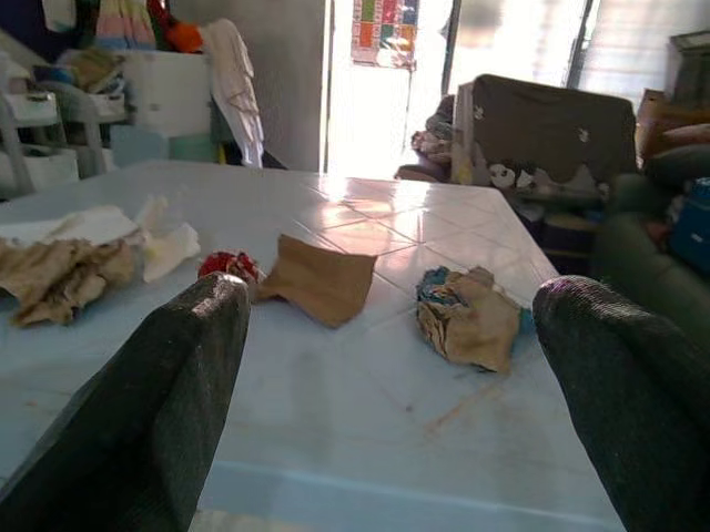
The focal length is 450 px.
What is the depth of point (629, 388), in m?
0.071
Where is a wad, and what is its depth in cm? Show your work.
Location: (473, 316)
Endpoints: (416, 302), (520, 327)
Apparent size = sqrt((520 - 416)^2 + (327 - 302)^2) = 107 px
True size ≈ 8.1 cm
Depth = focal length * true size / apparent size = 450 * 8.1 / 107 = 34.1 cm
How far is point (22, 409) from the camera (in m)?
0.260
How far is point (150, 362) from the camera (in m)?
0.063
